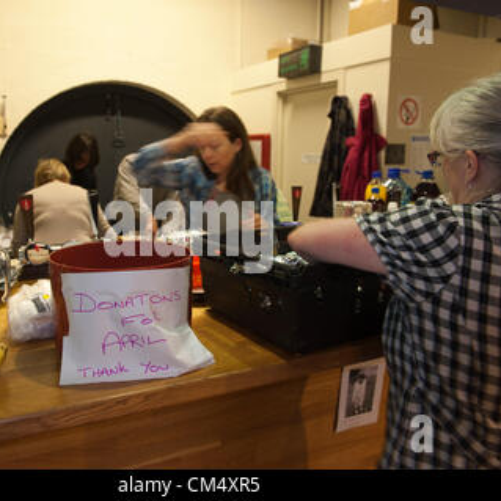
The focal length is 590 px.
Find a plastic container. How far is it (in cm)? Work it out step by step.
Position in the image: (110, 264)
Opposite edges: (52, 285), (189, 250)
Size in pixels = √((189 − 52)² + (285 − 250)²) = 141 px
True size ≈ 28.9 cm
Distance from the camera = focal length × true size / size in pixels = 590 × 28.9 / 141 = 120.9 cm
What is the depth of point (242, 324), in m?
1.26
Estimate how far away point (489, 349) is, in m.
0.96
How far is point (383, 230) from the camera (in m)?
1.00
